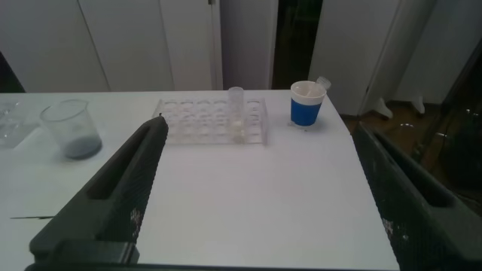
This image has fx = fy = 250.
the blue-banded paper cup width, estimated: 6.3 cm.
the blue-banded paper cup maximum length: 10.1 cm.
